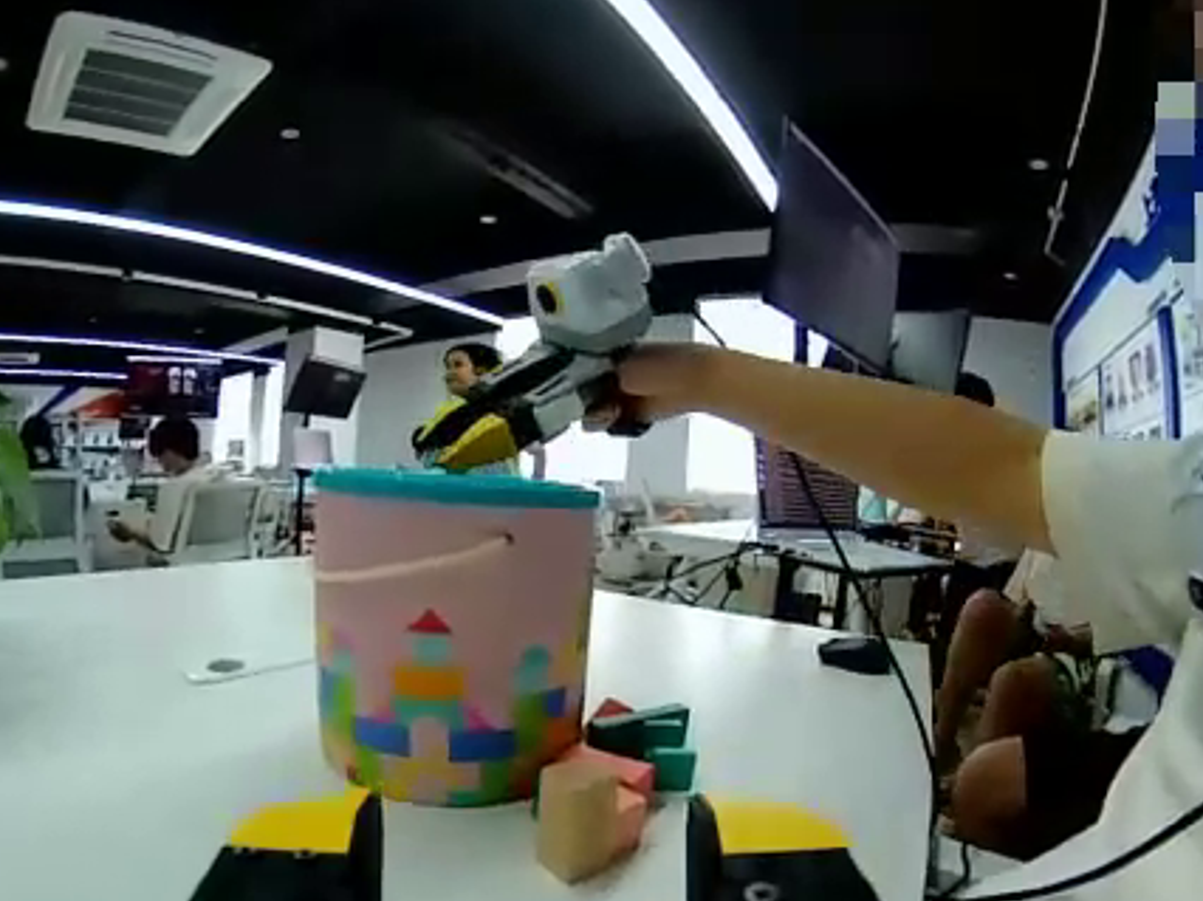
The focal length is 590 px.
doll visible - no
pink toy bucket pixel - (450, 636)
